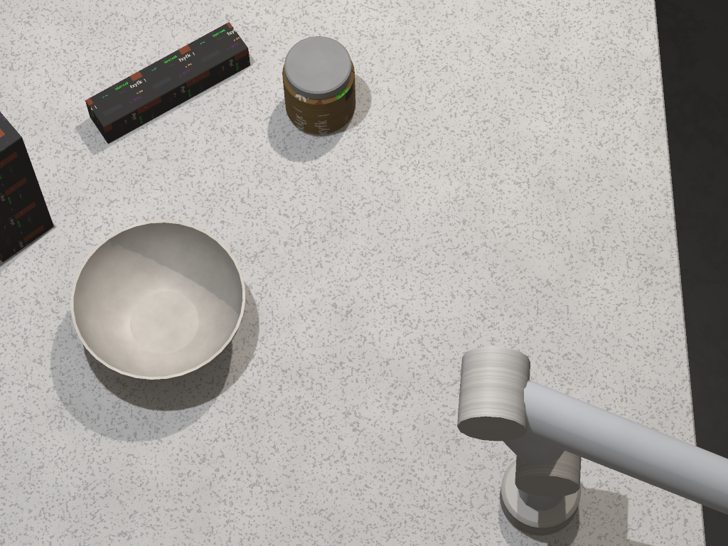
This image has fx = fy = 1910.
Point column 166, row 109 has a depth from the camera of 222 cm.
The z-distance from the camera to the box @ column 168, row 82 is 220 cm.
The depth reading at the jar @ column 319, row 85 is 213 cm.
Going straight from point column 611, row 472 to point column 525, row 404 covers 33 cm.
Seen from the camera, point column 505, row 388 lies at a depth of 173 cm.
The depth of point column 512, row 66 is 225 cm.
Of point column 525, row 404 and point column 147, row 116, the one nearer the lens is point column 525, row 404.
